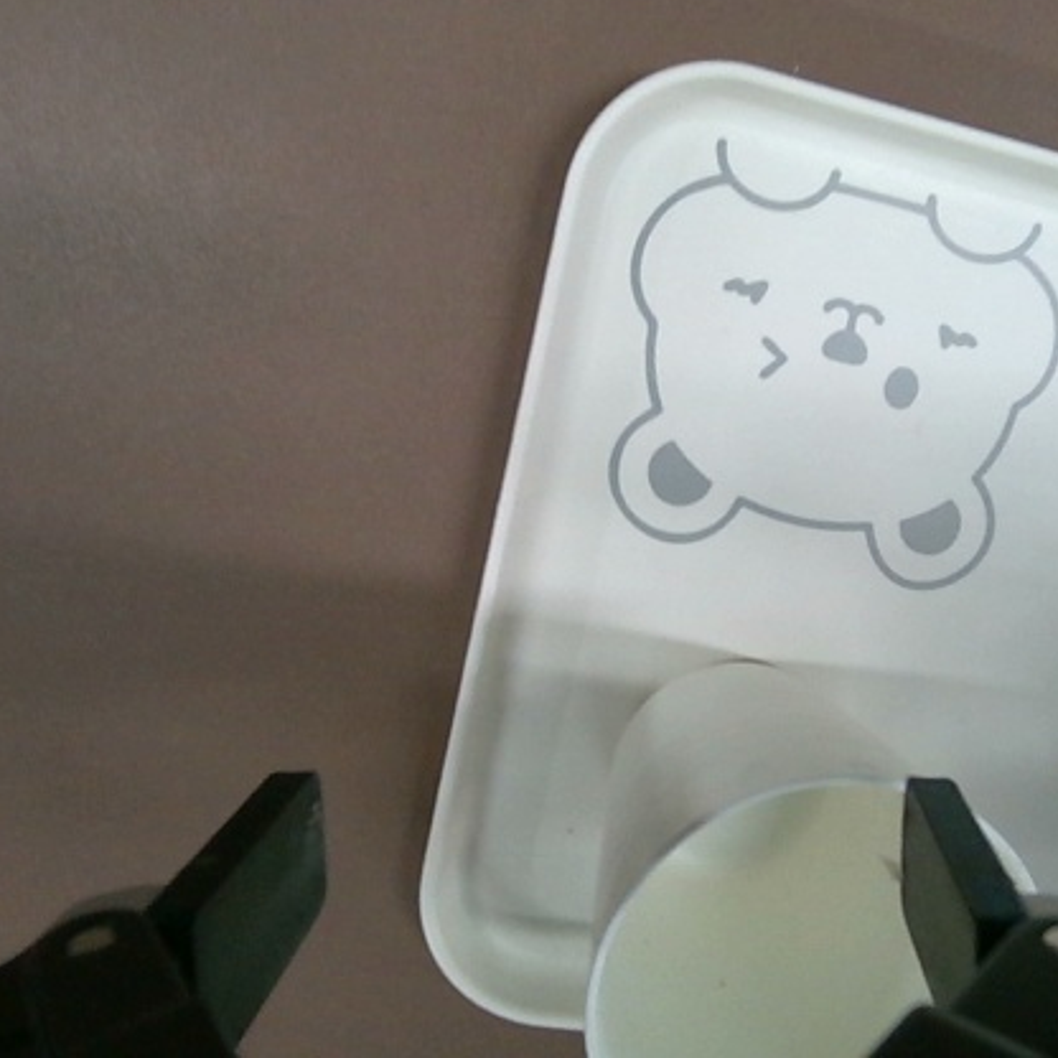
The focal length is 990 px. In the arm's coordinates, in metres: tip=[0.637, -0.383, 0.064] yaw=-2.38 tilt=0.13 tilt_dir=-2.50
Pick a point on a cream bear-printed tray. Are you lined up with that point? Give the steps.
Cream bear-printed tray: at (1003, 436)
Going straight down, the gripper lands at: (612, 831)
Gap right in the picture ≈ 0.100 m
Gap up in the picture ≈ 0.058 m
Picture right, in the arm's axes = (cos(yaw), sin(yaw)) = (cos(-2.38), sin(-2.38)) = (-0.724, -0.690)
Picture up, in the arm's axes = (-sin(yaw), cos(yaw)) = (0.690, -0.724)
Move = gap right × picture right + gap up × picture up = 0.100 × (-0.724, -0.690) + 0.058 × (0.690, -0.724) = (-0.032, -0.111) m
New position = tip + move = (0.637, -0.383) + (-0.032, -0.111) = (0.605, -0.494) m
Distance to move = √((-0.032)² + (-0.111)²) = 0.116 m
Lined up (within 0.02 m)? 0.116 ≥ 0.02, so no
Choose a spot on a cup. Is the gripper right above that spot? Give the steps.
Cup: at (754, 942)
Going straight down, the gripper lands at: (612, 831)
Gap right in the picture ≈ 0.032 m
Gap up in the picture ≈ -0.049 m
Picture right, in the arm's axes = (cos(yaw), sin(yaw)) = (cos(-2.38), sin(-2.38)) = (-0.724, -0.690)
Picture up, in the arm's axes = (-sin(yaw), cos(yaw)) = (0.690, -0.724)
Move = gap right × picture right + gap up × picture up = 0.032 × (-0.724, -0.690) + (-0.049) × (0.690, -0.724) = (-0.057, 0.013) m
New position = tip + move = (0.637, -0.383) + (-0.057, 0.013) = (0.580, -0.370) m
Distance to move = √((-0.057)² + 0.013²) = 0.058 m
Lined up (within 0.02 m)? 0.058 ≥ 0.02, so no
